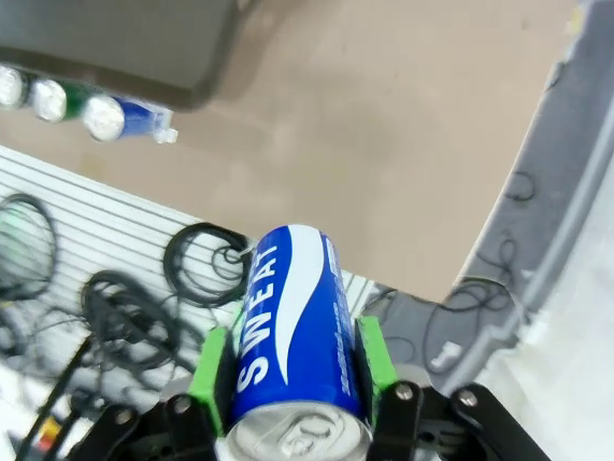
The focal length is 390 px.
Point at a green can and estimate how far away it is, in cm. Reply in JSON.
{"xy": [57, 100], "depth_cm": 34.9}
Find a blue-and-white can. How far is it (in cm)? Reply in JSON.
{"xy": [298, 409], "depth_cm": 10.7}
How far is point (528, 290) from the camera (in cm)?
164.2
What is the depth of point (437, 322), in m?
1.692
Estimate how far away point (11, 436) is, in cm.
82.3
